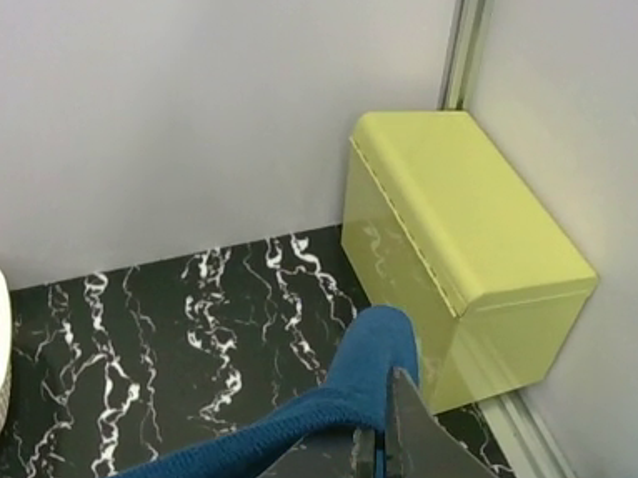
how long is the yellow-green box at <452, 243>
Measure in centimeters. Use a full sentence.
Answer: The estimate for the length of the yellow-green box at <452, 243> is 34.3 cm.
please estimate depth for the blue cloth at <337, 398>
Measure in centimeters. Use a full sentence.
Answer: Seen from the camera, the blue cloth at <337, 398> lies at a depth of 11.9 cm.
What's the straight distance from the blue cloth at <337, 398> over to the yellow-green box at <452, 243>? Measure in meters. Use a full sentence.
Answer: Taking depth into account, the blue cloth at <337, 398> and the yellow-green box at <452, 243> are 0.492 m apart.
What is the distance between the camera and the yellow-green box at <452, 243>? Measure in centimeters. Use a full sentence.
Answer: From the lens, the yellow-green box at <452, 243> is about 60.1 cm away.
